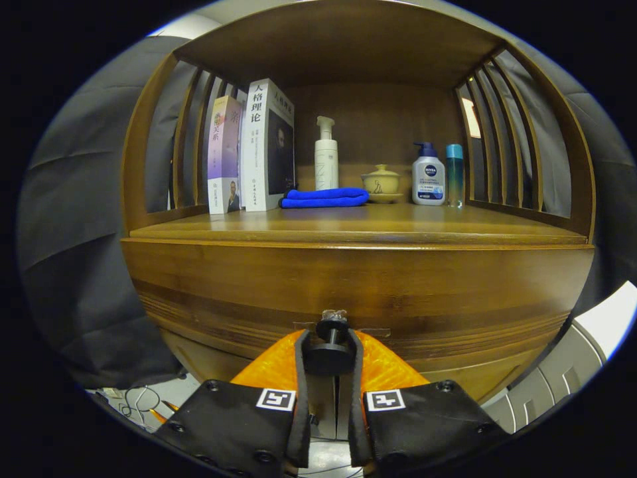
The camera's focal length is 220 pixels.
Input: For this image, determine the depth of the small lidded pot @ x=381, y=184. [inches]
Output: Depth: 14.1 inches.
Input: Measure how far the small lidded pot @ x=381, y=184 and the white pump bottle @ x=326, y=156 are from each other. [inches]
Output: It comes to 4.5 inches.
Input: whats closer to the camera the small dark round knob @ x=330, y=352 or the white pump bottle @ x=326, y=156
Output: The small dark round knob.
Input: Check if the spot at x=263, y=251 is closer to camera than the white lotion bottle @ x=428, y=176.
Output: Yes.
Input: At what distance from the camera does the folded blue cloth @ x=324, y=197 appear (inches)?
Output: Close to 12.9 inches.
Input: Okay, how far behind the spot at x=211, y=258 does the slim teal bottle @ x=454, y=174 sit (inches)?
Output: Looks like 6.5 inches.
